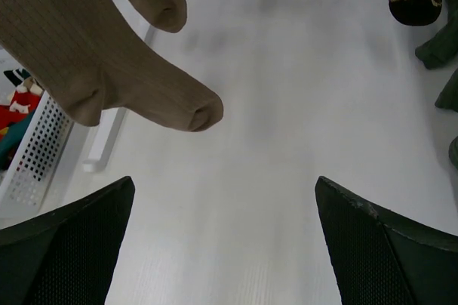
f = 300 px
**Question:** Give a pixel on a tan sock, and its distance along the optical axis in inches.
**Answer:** 102,63, 9 in

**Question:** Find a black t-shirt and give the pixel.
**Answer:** I can't find the black t-shirt in this picture.

